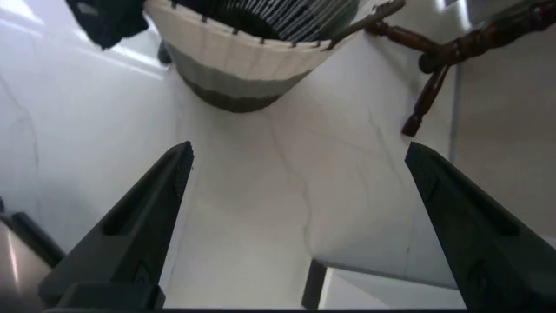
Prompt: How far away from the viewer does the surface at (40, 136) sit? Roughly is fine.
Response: 0.67 metres from the camera.

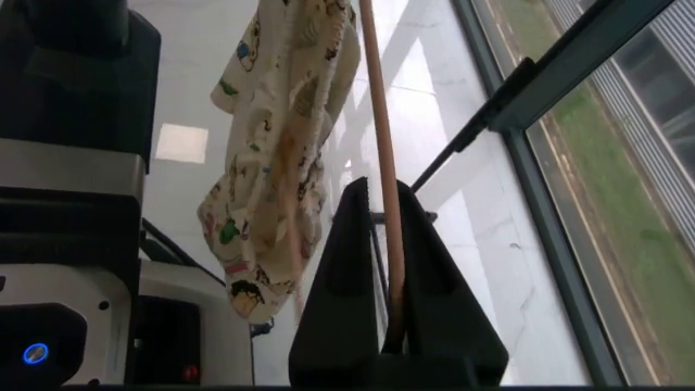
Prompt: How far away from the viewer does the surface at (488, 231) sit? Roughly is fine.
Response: 1.50 metres from the camera.

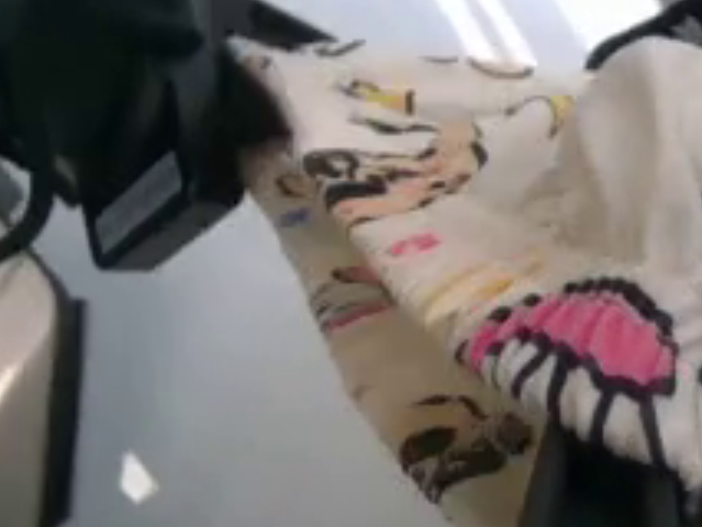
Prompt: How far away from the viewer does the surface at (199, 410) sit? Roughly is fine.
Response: 0.87 metres from the camera.

